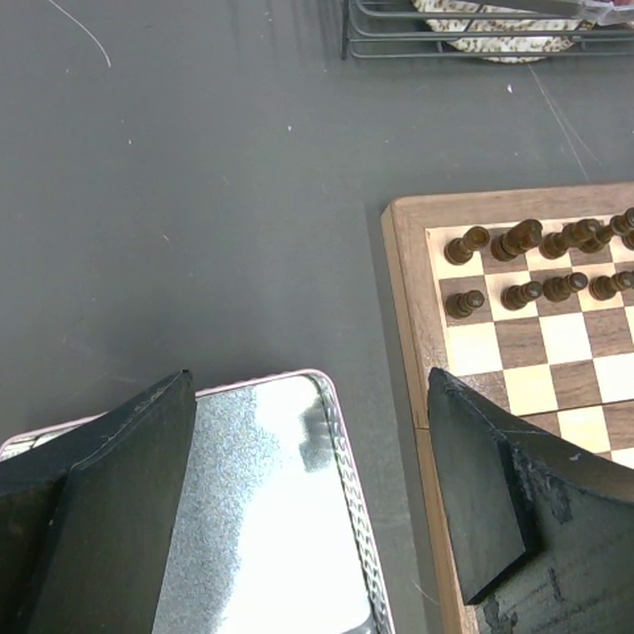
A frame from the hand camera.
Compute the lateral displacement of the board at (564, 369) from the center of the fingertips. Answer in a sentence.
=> The lateral shift required before the jaws line up with the board at (564, 369) is 0.158 m to the right.
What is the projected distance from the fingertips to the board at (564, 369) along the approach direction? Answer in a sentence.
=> The gripper's remaining advance to be level with the board at (564, 369) is 0.100 m.
